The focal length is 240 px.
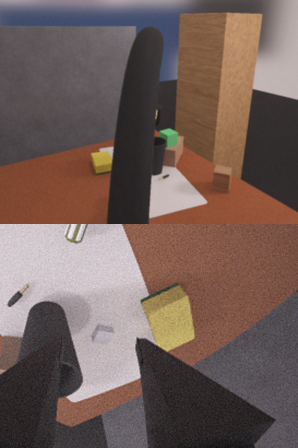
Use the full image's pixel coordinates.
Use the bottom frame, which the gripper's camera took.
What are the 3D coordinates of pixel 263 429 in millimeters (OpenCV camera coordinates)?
(36, 28, 64)

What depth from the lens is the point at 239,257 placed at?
1.189 ft

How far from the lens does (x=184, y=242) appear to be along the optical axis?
12.14 inches

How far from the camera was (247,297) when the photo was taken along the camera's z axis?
43.9 centimetres

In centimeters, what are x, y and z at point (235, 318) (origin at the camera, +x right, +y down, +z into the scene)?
(17.7, -3.1, 46.9)

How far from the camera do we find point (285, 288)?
47.2 cm

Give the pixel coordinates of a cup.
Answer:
(44, 330)

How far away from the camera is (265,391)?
0.605 metres

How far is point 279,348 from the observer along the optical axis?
645 millimetres

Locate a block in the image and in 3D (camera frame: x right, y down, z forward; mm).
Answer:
(101, 334), at (-70, -1, 355)

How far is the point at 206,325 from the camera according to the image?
1.481 ft

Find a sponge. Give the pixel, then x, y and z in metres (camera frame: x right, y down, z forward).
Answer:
(169, 317), at (0.030, -0.026, 0.344)

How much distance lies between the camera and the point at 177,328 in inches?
14.42

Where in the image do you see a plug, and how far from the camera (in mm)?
(16, 296), 266 mm
